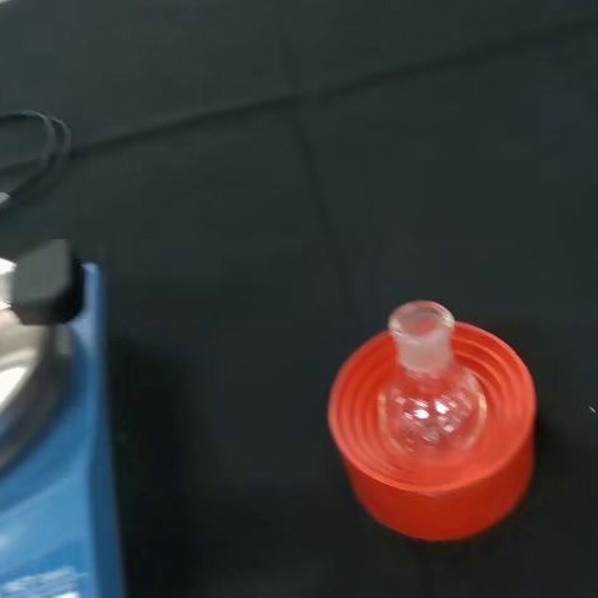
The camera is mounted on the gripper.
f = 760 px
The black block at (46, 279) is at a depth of 0.345 meters.
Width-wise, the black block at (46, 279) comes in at 0.032 meters.
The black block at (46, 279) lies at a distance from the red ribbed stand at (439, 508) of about 0.203 meters.
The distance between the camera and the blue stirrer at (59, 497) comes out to 0.336 meters.
